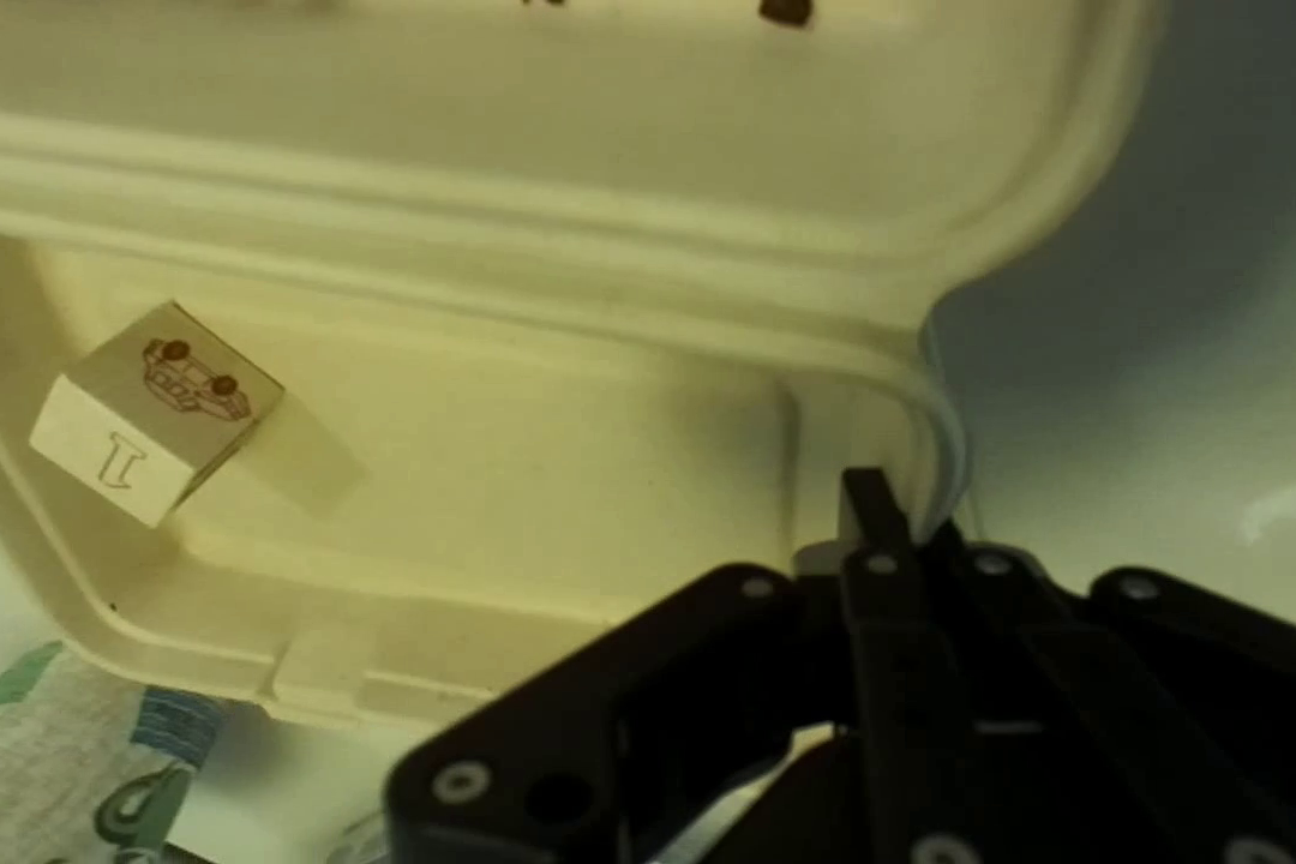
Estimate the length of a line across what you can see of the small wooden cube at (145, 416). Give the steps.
Actual span ≈ 4.2 cm
Opposite edges: (86, 485), (215, 335)
Span in the image = √((215 − 86)² + (485 − 335)²) = 198 px
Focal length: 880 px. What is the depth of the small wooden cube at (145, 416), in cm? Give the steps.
Depth = focal length × actual span / span in the image = 880 × 4.2 / 198 = 18.7 cm
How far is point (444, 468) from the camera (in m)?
0.21
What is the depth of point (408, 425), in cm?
20.8
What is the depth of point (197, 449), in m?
0.19
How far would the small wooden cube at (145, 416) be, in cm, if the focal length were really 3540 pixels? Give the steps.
Depth = focal length × actual span / span in the image = 3540 × 4.2 / 198 = 75.1 cm
